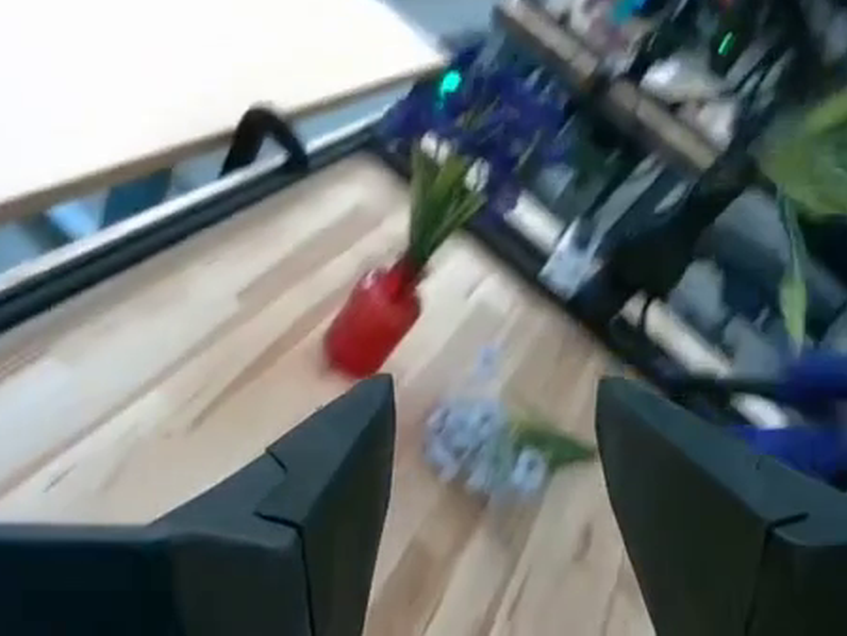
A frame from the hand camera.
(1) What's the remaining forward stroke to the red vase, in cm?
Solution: 38.0 cm
